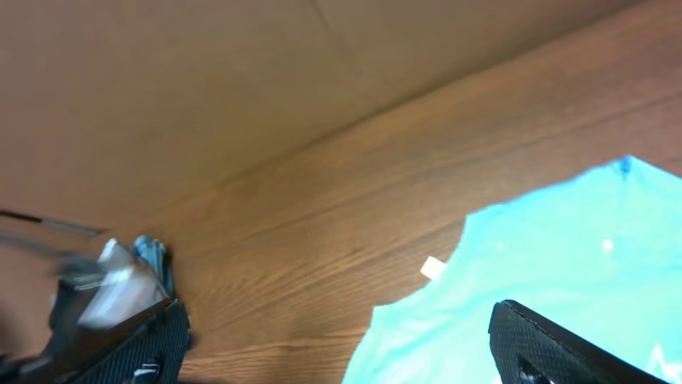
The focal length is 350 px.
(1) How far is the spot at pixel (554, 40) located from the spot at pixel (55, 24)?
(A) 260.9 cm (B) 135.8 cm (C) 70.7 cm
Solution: C
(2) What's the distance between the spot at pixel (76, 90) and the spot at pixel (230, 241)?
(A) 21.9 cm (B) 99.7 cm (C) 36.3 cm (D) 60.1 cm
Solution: C
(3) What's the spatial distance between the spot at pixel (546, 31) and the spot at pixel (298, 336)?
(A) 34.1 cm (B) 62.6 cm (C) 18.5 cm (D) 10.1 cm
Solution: B
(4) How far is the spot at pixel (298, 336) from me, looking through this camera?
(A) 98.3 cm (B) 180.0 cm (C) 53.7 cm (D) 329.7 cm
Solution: C
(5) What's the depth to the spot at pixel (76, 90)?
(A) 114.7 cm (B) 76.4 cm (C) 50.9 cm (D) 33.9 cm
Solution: C
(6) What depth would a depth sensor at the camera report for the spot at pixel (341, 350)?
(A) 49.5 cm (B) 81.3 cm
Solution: A
